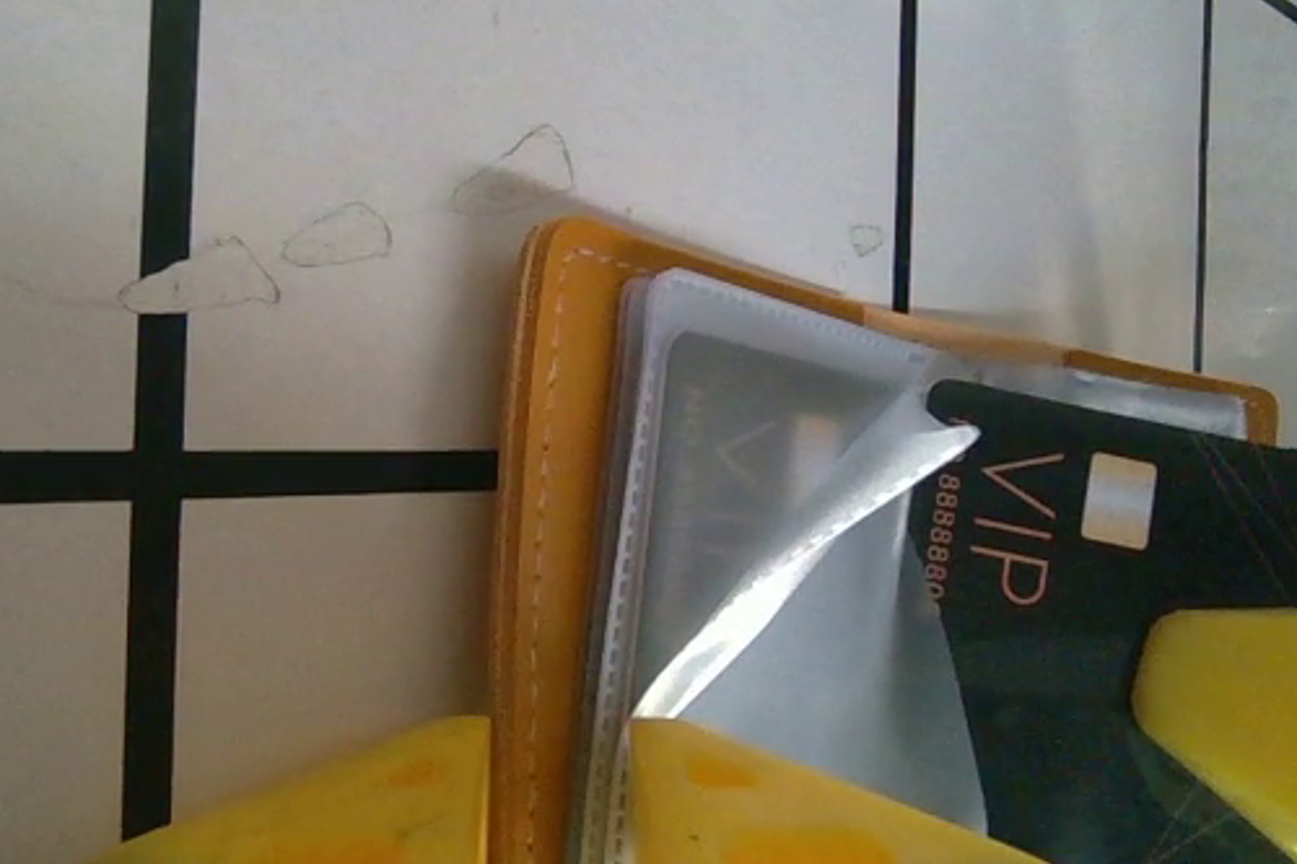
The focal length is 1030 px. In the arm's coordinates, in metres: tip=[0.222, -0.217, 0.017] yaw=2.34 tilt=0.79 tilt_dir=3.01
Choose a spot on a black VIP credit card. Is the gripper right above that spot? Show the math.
Black VIP credit card: at (1049, 626)
Spot straight below the gripper: (520, 756)
Gap right in the picture ≈ 0.069 m
Gap up in the picture ≈ 0.005 m
Picture right, in the arm's axes = (cos(yaw), sin(yaw)) = (cos(2.34), sin(2.34)) = (-0.696, 0.718)
Picture up, in the arm's axes = (-sin(yaw), cos(yaw)) = (-0.718, -0.696)
Move = gap right * picture right + gap up * picture up = 0.069 * (-0.696, 0.718) + 0.005 * (-0.718, -0.696) = (-0.052, 0.046) m
Goal = tip + move = (0.222, -0.217) + (-0.052, 0.046) = (0.170, -0.171) m
Distance to move = sqrt((-0.052)^2 + 0.046^2) = 0.069 m
Lined up (within 0.02 m)? 0.069 >= 0.02, so no
